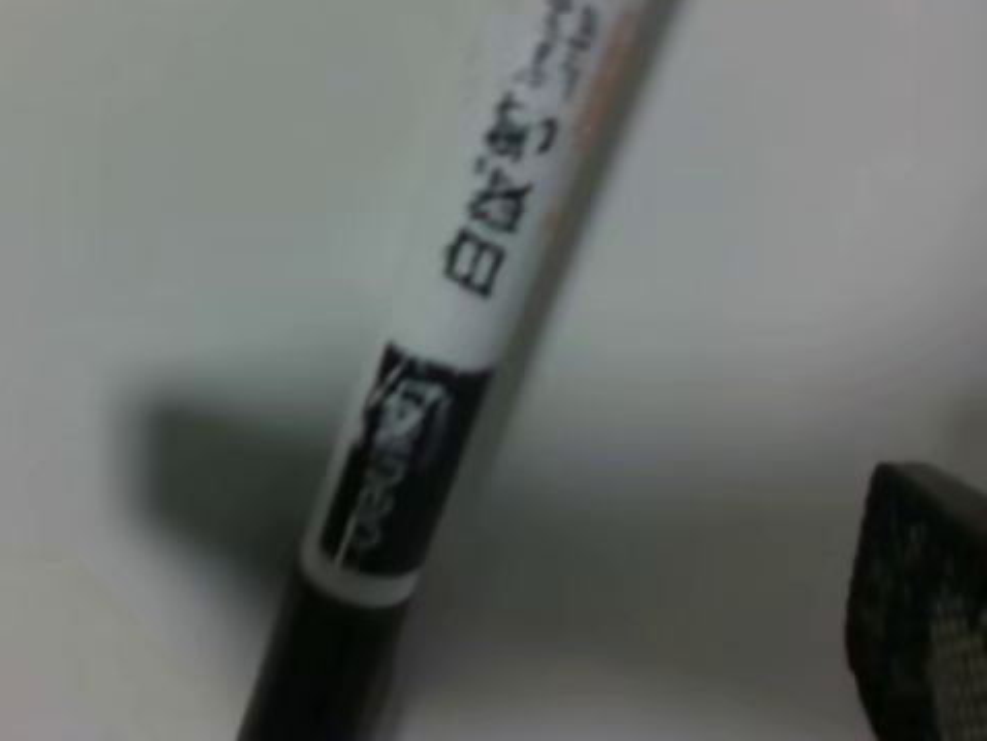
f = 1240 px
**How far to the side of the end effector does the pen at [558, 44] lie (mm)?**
Right 19 millimetres.

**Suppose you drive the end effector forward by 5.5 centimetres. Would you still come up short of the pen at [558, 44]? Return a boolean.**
False

